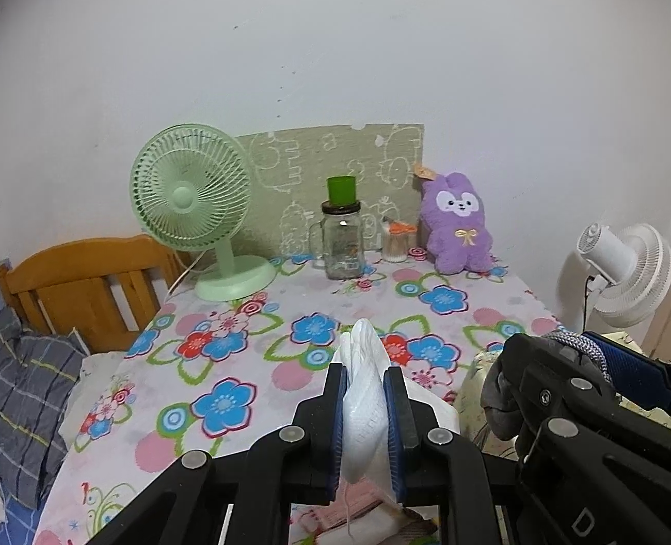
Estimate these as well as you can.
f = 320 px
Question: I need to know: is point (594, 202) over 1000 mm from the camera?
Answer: No

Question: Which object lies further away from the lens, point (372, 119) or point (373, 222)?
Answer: point (373, 222)

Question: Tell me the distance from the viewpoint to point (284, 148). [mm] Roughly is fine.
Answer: 632

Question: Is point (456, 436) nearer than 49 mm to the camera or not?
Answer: No

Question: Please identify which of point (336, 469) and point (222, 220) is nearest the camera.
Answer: point (336, 469)

